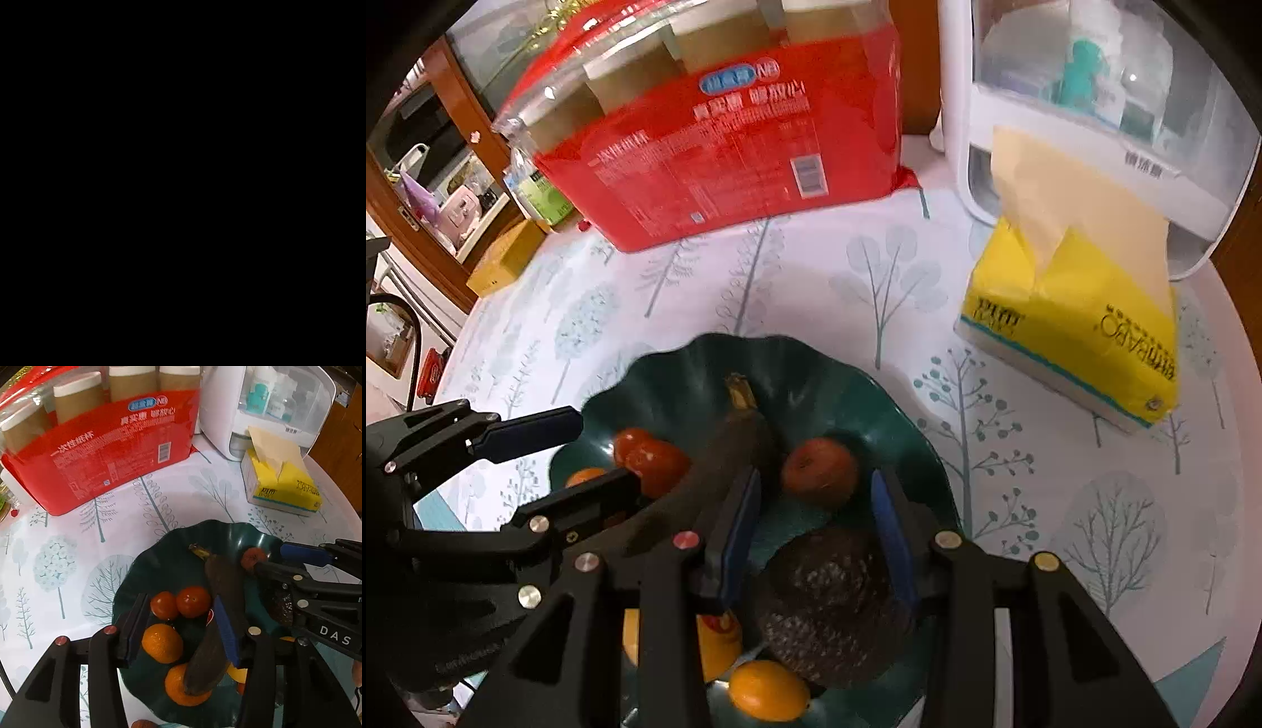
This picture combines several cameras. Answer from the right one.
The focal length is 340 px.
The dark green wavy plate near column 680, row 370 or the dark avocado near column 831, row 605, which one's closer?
the dark avocado
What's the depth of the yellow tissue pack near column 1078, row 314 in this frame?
12.0 cm
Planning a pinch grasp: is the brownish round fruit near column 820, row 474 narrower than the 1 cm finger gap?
no
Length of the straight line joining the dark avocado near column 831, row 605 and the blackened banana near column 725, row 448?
8.3 cm
